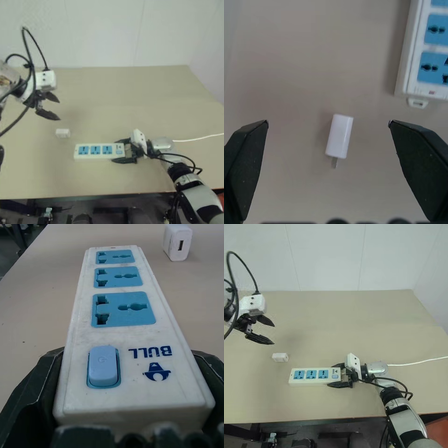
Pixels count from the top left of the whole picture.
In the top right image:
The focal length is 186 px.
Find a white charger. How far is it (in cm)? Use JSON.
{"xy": [339, 135], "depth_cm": 19.6}
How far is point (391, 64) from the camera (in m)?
0.219
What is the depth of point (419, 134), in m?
0.076
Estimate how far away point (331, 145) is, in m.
0.199
